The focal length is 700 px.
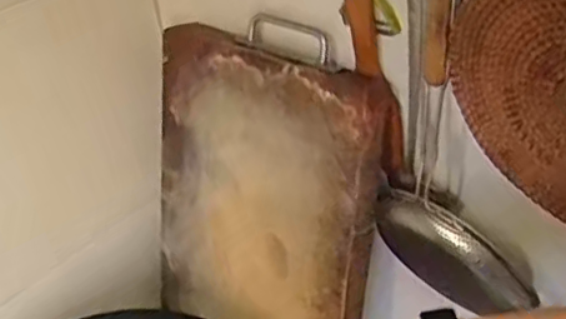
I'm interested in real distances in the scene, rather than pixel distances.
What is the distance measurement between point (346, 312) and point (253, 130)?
8.02 inches

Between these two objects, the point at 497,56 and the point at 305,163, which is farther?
the point at 305,163

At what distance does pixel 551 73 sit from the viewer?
0.477 m

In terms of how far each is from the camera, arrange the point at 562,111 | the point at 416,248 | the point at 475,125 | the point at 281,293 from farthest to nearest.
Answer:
the point at 281,293 > the point at 416,248 > the point at 475,125 > the point at 562,111

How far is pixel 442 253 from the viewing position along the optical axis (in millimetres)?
624

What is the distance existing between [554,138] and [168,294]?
1.853ft

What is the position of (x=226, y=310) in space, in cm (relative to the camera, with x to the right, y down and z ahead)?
(-6.4, 17.2, 81.7)

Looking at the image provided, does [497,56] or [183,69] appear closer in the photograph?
[497,56]

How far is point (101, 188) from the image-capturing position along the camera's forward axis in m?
0.875

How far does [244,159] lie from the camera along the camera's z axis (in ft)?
2.428

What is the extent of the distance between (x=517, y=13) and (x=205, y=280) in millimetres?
502

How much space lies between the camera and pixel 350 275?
0.690 meters

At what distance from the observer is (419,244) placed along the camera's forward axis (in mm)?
650

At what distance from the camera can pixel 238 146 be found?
0.740 m

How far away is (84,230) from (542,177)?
0.560 m

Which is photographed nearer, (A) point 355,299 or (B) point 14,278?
(A) point 355,299

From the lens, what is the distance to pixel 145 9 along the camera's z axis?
827 millimetres

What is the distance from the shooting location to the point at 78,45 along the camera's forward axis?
0.812 metres

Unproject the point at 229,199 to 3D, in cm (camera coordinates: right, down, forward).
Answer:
(-5.8, 4.3, 77.1)

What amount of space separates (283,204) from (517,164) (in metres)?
0.252

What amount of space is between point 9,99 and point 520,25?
0.563m

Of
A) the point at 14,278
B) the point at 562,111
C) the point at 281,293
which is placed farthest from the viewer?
the point at 14,278

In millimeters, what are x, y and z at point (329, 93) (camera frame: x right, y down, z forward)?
(43, -61, 646)
